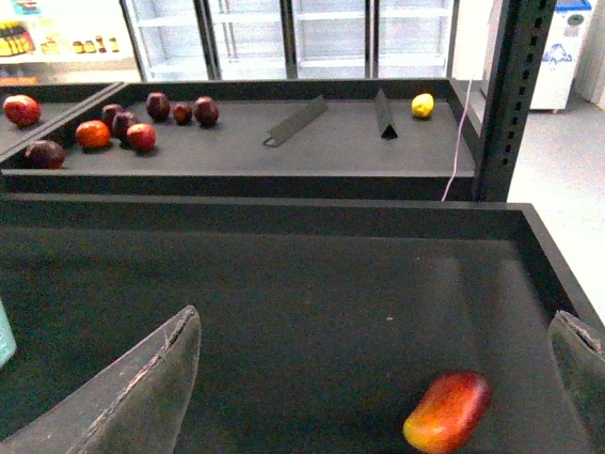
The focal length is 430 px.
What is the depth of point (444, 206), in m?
0.79
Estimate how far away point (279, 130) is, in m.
1.24
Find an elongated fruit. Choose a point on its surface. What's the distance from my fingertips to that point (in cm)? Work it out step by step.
Where the fingertips would meet: pixel (373, 325), depth ≈ 10.0 cm
Elongated fruit: pixel (446, 412), depth ≈ 45.7 cm
Forward = object depth - fingertip depth = 45.7 - 10.0 = 35.7 cm
Right of the fingertips ≈ 10.8 cm
Down from the fingertips ≈ 17.6 cm
Total distance = √(forward² + right² + down²) = √(35.7² + 10.8² + 17.6²) = 41.2 cm
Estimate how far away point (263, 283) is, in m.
0.72
